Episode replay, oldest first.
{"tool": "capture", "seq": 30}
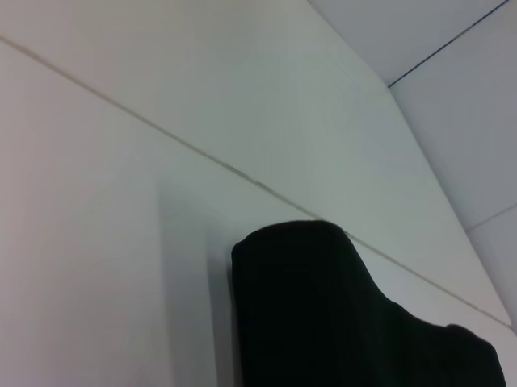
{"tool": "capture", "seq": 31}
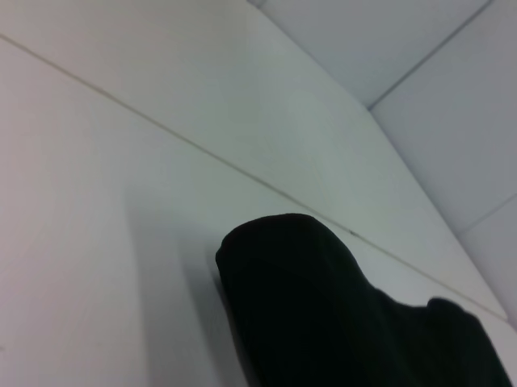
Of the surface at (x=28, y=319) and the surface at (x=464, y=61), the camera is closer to the surface at (x=28, y=319).
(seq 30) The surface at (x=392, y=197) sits 0.64 meters from the camera.
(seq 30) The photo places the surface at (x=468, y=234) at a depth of 0.86 meters.
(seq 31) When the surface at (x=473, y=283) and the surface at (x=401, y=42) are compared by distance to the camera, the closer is the surface at (x=473, y=283).
